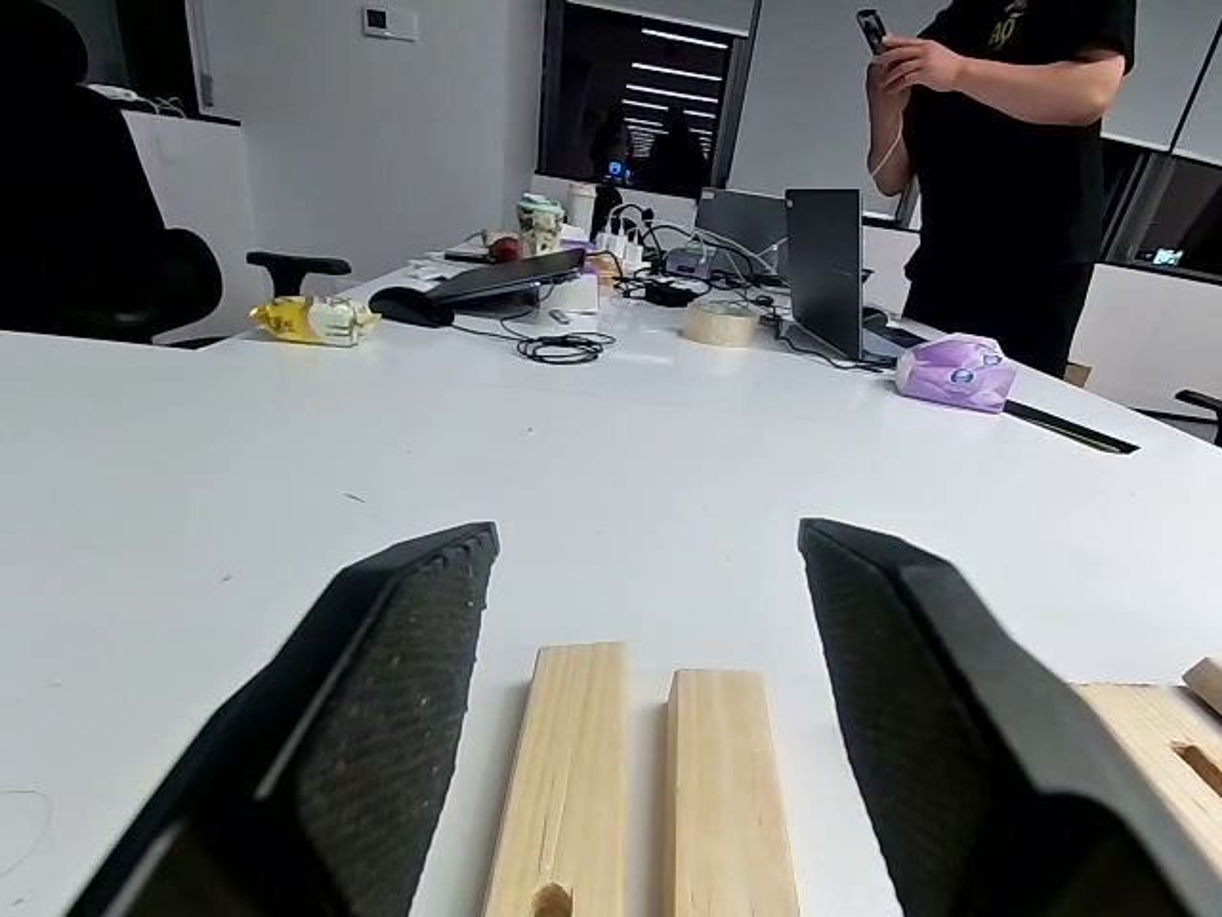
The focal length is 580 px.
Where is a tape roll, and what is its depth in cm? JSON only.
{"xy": [715, 323], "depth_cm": 83.9}
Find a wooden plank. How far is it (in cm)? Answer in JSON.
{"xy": [558, 864], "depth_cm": 15.2}
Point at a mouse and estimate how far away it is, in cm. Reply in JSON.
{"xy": [409, 306], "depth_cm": 70.7}
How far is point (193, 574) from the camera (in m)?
0.256
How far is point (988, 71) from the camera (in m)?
0.967
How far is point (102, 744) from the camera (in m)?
0.180
